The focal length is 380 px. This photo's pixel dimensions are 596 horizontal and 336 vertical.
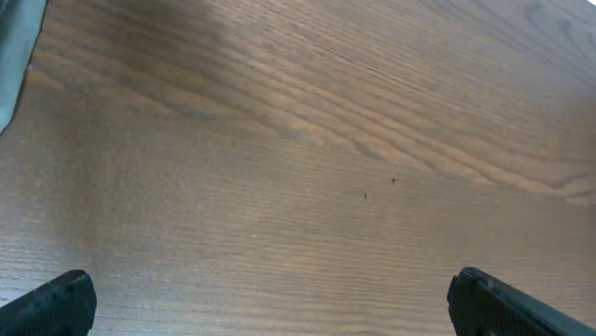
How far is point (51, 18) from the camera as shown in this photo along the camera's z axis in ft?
0.789

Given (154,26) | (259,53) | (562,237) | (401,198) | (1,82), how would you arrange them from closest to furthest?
(1,82) < (154,26) < (259,53) < (401,198) < (562,237)

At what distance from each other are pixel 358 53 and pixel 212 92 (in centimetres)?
16.0

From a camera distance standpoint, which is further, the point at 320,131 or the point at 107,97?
the point at 320,131

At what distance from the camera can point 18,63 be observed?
22.0cm

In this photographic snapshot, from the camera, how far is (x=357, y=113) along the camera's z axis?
364mm

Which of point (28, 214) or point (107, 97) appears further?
point (107, 97)

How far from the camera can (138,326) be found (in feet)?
0.809

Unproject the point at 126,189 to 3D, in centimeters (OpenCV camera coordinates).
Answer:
(-11.8, 1.5, 25.3)

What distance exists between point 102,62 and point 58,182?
88mm

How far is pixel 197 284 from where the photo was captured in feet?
0.884

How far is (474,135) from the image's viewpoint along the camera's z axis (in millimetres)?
447

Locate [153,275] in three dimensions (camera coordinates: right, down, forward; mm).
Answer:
(-99, 74, 255)

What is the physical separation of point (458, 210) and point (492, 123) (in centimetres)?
12.9

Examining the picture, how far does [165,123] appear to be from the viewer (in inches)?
10.68

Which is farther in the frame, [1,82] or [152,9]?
[152,9]

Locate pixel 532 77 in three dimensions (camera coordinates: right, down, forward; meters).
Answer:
(0.317, -0.123, 0.528)

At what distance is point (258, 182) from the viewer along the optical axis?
0.303 metres

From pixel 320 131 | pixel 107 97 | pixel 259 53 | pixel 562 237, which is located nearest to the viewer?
pixel 107 97

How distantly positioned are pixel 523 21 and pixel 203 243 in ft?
1.740

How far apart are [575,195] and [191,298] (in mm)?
532

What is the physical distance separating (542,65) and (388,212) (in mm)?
365

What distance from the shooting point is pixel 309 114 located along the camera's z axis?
1.104ft
